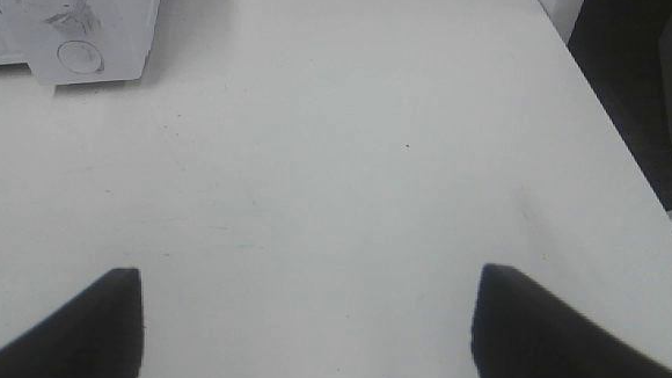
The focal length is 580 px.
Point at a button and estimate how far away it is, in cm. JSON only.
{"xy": [80, 57], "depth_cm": 50.2}
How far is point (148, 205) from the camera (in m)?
0.451
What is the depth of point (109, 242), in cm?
43.0
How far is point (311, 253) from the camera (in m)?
0.417
